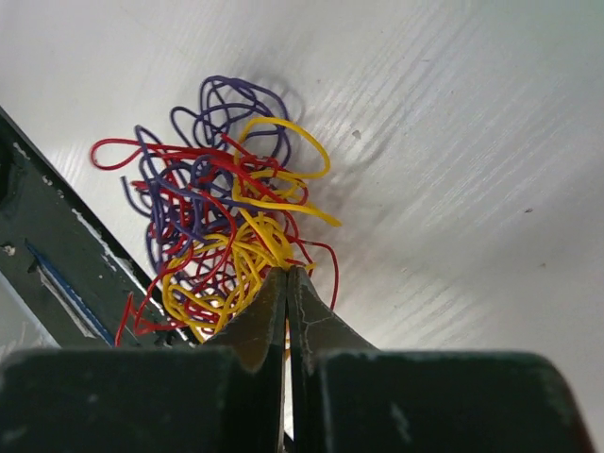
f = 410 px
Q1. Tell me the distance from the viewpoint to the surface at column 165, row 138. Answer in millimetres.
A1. 215 mm from the camera.

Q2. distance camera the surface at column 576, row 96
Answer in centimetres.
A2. The camera is 13.2 cm from the surface at column 576, row 96.

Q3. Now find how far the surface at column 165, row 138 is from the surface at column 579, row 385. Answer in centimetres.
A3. Best guess: 21.4 cm.

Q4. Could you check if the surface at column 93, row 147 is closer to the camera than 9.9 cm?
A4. no

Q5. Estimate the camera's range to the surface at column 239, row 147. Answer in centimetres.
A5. The camera is 17.6 cm from the surface at column 239, row 147.

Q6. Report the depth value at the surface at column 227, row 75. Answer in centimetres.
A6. I'd say 18.8 cm.

